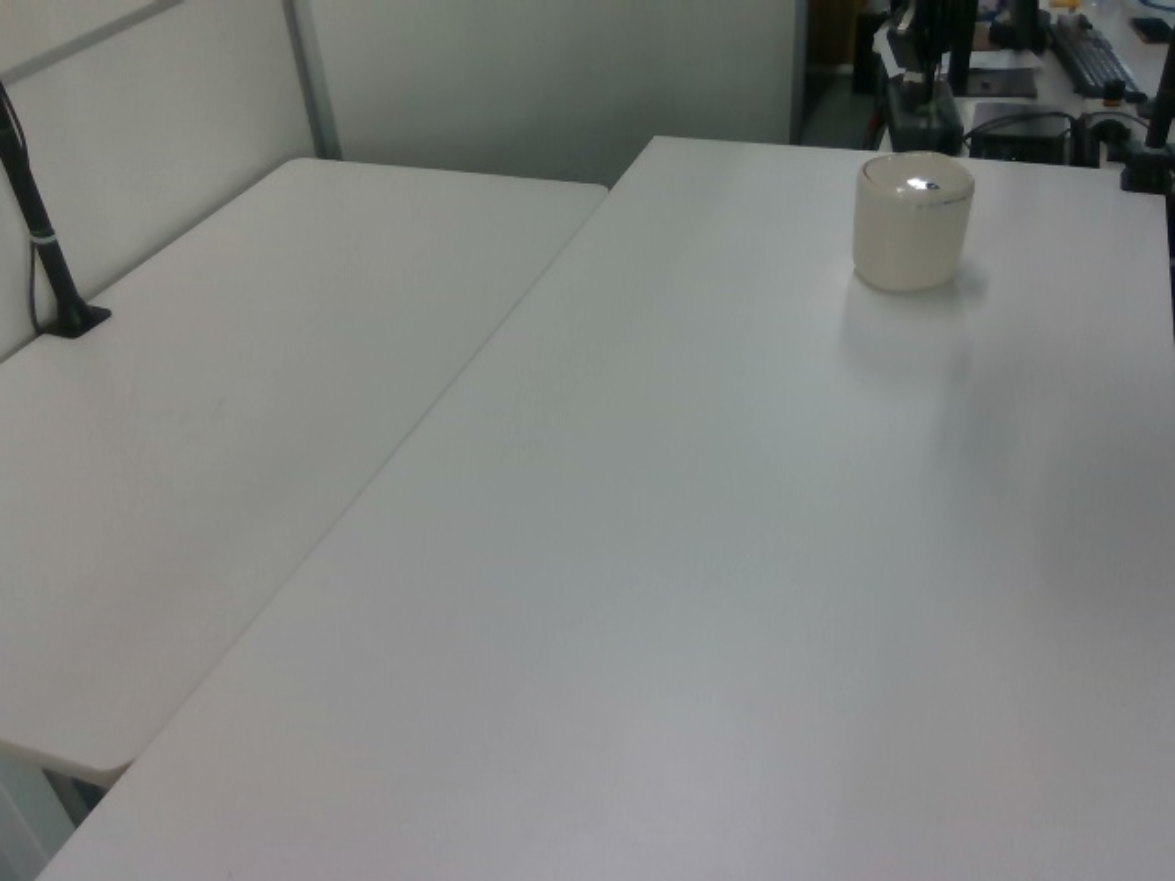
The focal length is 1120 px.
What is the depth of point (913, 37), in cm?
106.7
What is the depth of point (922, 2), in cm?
106.4
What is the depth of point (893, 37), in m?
1.077
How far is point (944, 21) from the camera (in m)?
1.105
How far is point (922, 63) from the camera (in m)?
1.104
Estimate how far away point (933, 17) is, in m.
1.085
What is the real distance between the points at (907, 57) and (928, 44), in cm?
2.2
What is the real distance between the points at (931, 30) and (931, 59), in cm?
3.3
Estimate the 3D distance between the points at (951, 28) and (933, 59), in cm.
4.3
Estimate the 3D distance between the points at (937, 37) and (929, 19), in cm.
2.2
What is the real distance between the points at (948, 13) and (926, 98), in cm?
8.3
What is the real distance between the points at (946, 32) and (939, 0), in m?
0.036
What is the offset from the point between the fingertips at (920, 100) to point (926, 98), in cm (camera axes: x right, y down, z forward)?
0.2, 0.2, -1.3
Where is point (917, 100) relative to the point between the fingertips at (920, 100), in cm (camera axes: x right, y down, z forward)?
-0.7, 0.4, -1.2
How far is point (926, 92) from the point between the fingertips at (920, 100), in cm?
1.7
